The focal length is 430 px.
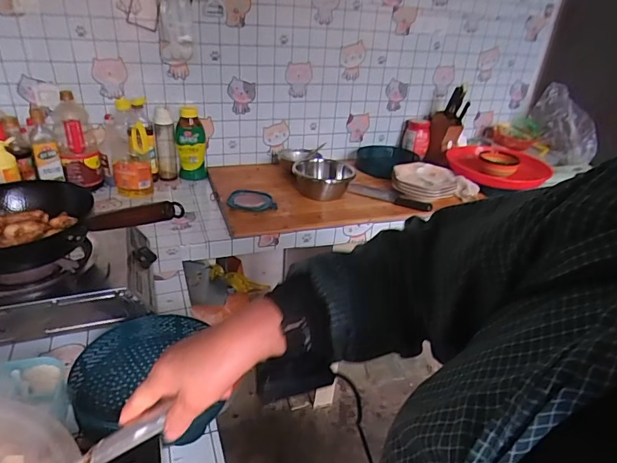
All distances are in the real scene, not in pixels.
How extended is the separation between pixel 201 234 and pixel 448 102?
1.09 metres

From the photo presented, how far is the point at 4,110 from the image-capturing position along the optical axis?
4.118ft

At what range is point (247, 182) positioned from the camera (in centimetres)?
141.1

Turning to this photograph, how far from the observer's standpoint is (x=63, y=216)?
839 mm

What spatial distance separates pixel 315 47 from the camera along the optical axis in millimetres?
1435

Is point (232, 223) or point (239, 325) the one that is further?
point (232, 223)

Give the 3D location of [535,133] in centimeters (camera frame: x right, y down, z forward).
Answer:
(89.1, -38.6, 168.6)

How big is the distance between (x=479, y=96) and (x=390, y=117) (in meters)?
0.38

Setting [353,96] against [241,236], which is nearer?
[241,236]

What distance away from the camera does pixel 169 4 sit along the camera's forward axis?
1.31 meters

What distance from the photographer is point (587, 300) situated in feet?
0.74

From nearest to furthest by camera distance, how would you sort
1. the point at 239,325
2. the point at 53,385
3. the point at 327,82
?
the point at 239,325 < the point at 53,385 < the point at 327,82

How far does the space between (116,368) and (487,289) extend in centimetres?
65.0

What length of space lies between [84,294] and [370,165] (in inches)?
45.65

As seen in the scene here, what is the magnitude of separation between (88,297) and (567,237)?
74.2 cm

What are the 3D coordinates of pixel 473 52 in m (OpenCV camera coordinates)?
(0.611, -0.665, 1.593)

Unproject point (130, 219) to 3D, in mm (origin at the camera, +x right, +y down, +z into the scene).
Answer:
(-287, -19, 692)

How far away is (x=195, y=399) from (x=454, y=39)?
1567mm

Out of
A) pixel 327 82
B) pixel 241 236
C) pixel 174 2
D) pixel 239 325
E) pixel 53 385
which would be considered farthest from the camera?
pixel 327 82

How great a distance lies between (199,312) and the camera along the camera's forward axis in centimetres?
126.9

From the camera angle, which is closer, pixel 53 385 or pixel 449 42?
pixel 53 385

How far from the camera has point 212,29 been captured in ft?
4.50

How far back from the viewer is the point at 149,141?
1.34 meters
